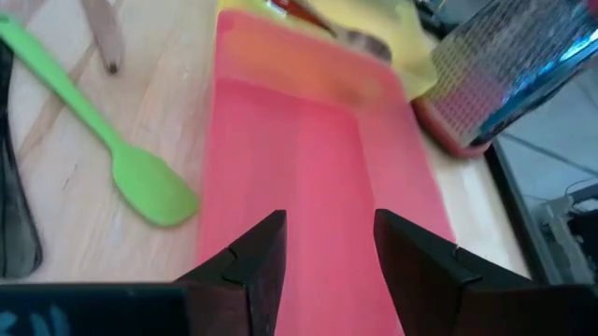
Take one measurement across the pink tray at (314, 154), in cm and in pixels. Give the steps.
Physical span ≈ 19.1 cm
Edges: (205, 168), (437, 190)
Span in the image = sqrt((437 - 205)^2 + (190 - 168)^2) = 233 px
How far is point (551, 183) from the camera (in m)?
2.430
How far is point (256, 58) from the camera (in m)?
0.294
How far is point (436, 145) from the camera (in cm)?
40.8
